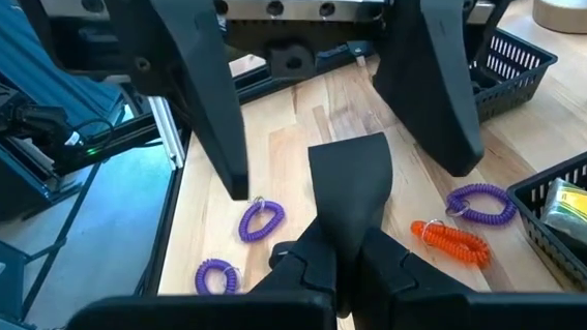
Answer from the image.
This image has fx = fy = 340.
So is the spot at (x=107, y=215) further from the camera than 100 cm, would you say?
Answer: yes
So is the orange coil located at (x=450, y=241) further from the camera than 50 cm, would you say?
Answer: no
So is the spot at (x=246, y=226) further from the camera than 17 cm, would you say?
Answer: yes
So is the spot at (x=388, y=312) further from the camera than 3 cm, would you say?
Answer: yes
